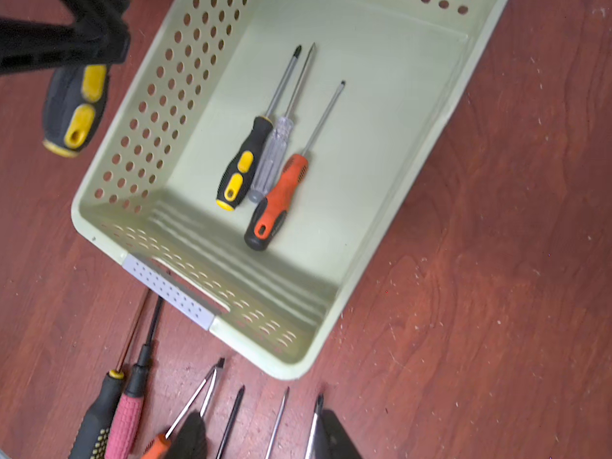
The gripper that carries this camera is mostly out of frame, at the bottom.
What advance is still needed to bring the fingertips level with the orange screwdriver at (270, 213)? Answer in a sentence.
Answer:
In the pointing direction, the distance still to close between the jaws and the orange screwdriver at (270, 213) is 19.2 centimetres.
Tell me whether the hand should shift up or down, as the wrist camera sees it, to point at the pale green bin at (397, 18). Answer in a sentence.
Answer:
In my own camera frame, to point at the pale green bin I have to go up.
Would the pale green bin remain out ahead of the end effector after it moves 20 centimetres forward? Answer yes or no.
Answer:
yes
